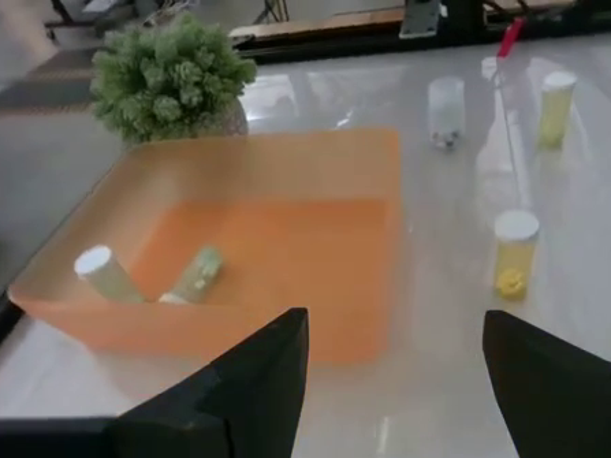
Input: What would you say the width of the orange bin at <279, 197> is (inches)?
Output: Roughly 10.4 inches.
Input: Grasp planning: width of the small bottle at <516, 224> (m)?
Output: 0.021 meters wide.
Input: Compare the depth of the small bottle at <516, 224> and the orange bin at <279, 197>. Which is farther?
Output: The orange bin is the more distant one.
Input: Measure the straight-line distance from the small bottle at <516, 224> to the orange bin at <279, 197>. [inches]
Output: Approximately 8.8 inches.
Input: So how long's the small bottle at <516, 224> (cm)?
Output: 6.2 centimeters, roughly.
